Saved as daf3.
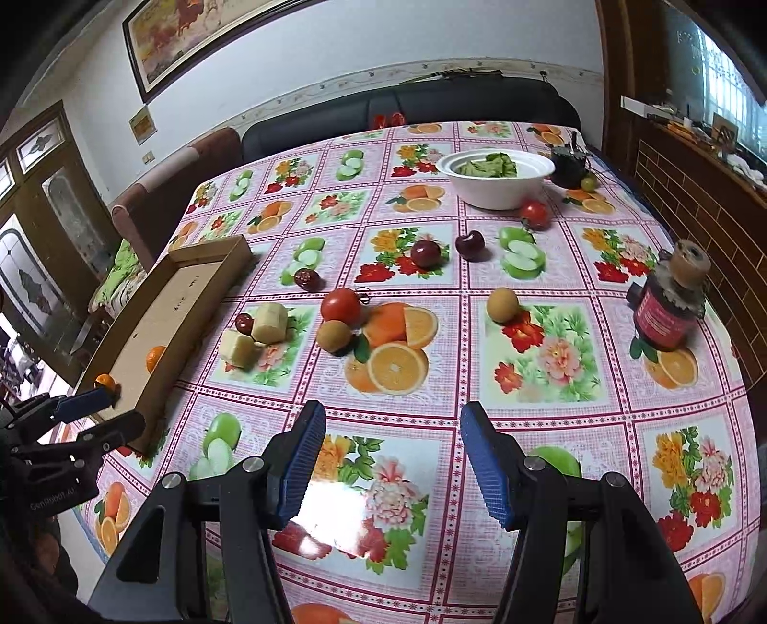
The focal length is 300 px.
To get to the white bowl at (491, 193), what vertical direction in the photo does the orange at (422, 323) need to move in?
Up
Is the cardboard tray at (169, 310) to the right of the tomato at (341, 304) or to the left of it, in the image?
Left
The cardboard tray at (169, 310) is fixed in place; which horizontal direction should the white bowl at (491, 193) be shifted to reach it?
Left
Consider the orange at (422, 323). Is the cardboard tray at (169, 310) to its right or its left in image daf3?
Left
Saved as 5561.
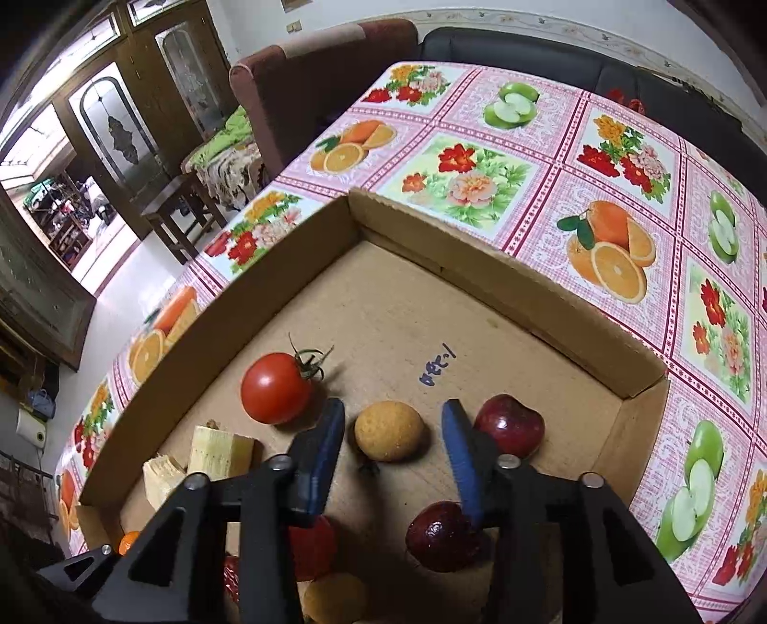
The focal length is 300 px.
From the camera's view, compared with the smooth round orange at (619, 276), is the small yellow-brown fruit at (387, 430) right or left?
Left
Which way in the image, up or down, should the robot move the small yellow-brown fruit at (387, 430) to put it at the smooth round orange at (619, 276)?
Up
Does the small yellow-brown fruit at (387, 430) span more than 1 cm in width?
Yes
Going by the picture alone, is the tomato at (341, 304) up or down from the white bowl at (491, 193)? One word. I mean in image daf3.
Down
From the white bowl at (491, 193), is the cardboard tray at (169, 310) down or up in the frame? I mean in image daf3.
Down
